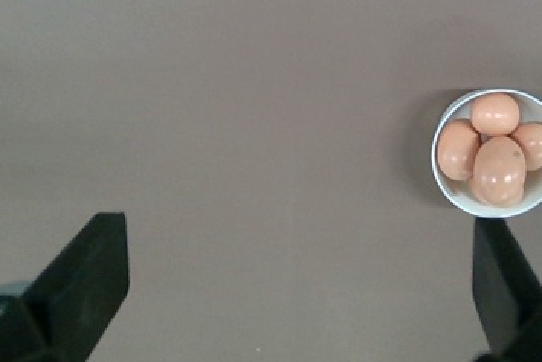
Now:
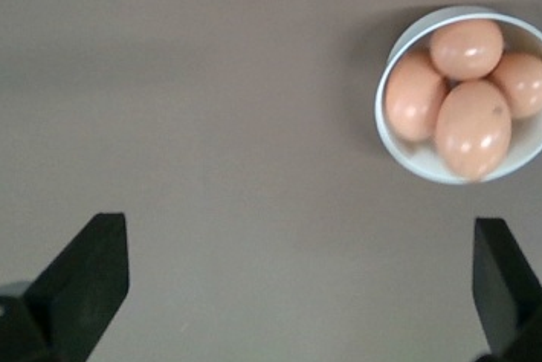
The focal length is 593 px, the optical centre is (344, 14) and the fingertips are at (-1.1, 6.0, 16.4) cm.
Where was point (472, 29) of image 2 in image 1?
[499, 99]
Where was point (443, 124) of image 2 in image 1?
[477, 166]
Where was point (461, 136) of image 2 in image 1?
[490, 172]
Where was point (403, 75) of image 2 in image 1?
[450, 133]
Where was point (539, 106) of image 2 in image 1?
out of view
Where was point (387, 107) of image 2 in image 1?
[438, 155]
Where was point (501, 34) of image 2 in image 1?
[519, 105]
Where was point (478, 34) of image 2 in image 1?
[504, 103]
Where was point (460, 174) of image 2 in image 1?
[489, 202]
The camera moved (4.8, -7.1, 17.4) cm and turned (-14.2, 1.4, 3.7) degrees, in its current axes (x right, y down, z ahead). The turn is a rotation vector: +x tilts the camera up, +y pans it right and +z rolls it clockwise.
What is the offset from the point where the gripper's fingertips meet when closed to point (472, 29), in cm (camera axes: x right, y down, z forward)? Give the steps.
In image 1: (499, 99)
Lens distortion: small
Without the rotation = (499, 99) rotated by (14.2, -1.4, -3.7) degrees = (484, -58)
Parallax in y = -58 − 29 = -87 px
Pixels from centre = -58 − 14 = -72 px
Depth = (focal length × move down − pixels from centre × move ahead) / parallax = (593 × (-7.1) − (-72) × 17.4) / (-87) = (-4210.3 − (-1252.8)) / (-87) = -2957.5 / (-87) = 34.0 cm
Right of the camera = (x − centre x) × depth / focal length = (472 − 344) × 34.0 / 593 = 7.3 cm
Down from the camera = (y − centre y) × depth / focal length = (29 − 14) × 34.0 / 593 = 0.9 cm
Offset = (right, down, depth) − fingertips = (7.3, 0.9, 34.0) − (-1.1, 6.0, 16.4) = (8.4, -5.1, 17.6) cm
Is that point where the fingertips would close? no
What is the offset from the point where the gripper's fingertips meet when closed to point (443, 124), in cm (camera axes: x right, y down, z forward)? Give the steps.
In image 1: (477, 166)
Lens distortion: small
Without the rotation = (477, 166) rotated by (14.2, -1.4, -3.7) degrees = (463, 7)
Parallax in y = 7 − 124 = -117 px
Pixels from centre = 7 − 14 = -7 px
Depth = (focal length × move down − pixels from centre × move ahead) / parallax = (593 × (-7.1) − (-7) × 17.4) / (-117) = (-4210.3 − (-121.8)) / (-117) = -4088.5 / (-117) = 34.9 cm
Right of the camera = (x − centre x) × depth / focal length = (443 − 344) × 34.9 / 593 = 5.8 cm
Down from the camera = (y − centre y) × depth / focal length = (124 − 14) × 34.9 / 593 = 6.5 cm
Offset = (right, down, depth) − fingertips = (5.8, 6.5, 34.9) − (-1.1, 6.0, 16.4) = (6.9, 0.5, 18.5) cm
Is that point where the fingertips would close? no
